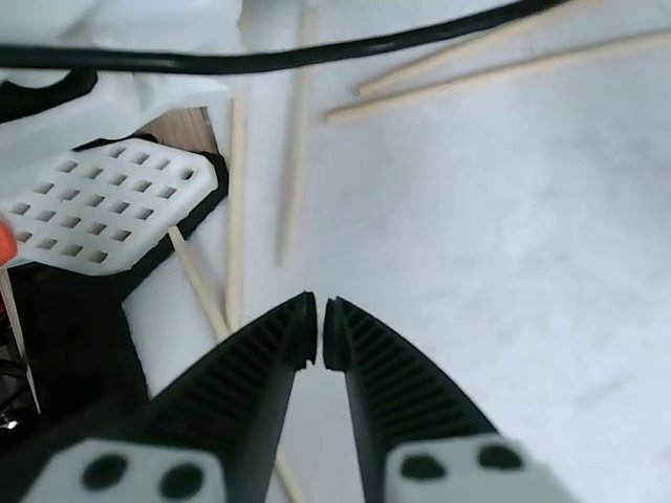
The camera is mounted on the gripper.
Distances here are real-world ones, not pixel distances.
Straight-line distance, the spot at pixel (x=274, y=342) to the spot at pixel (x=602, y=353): 13.9 centimeters.
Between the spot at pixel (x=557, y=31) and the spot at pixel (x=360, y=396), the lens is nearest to the spot at pixel (x=360, y=396).
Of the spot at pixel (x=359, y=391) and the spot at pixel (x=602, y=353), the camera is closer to the spot at pixel (x=359, y=391).
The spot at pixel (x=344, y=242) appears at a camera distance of 18.5 centimeters.
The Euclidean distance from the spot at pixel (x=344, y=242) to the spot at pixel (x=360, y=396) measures 9.4 centimeters.
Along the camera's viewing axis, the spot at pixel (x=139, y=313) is 18.0 centimeters out.
